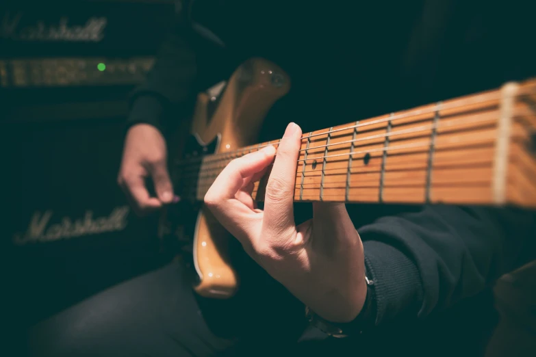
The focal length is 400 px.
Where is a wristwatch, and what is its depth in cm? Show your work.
Pixel: (347, 326)
Opposite edges: (318, 329), (375, 307)
Apparent span = √((375 − 318)² + (329 − 307)²) = 61 px
True span ≈ 6.1 cm
Depth = focal length × true span ÷ apparent span = 400 × 6.1 ÷ 61 = 40.0 cm
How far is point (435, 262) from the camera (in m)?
0.393
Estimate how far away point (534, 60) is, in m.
0.349
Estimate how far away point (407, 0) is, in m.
0.454
